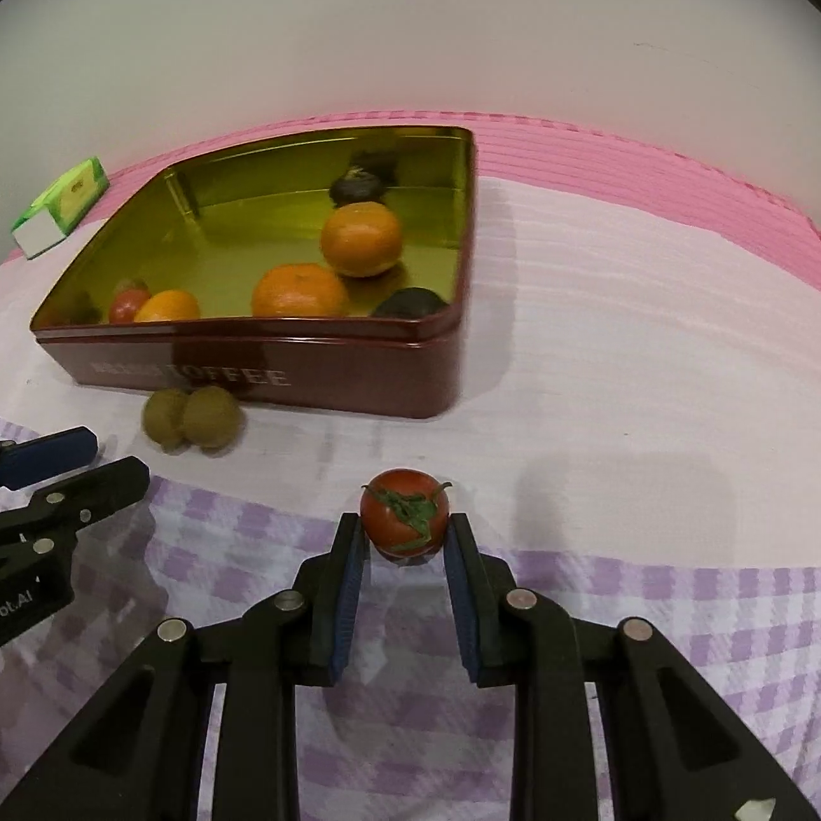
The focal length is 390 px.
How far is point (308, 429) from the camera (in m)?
0.153
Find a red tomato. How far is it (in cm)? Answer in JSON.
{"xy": [404, 517], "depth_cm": 10.7}
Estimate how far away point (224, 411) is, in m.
0.143
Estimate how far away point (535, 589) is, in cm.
11.7
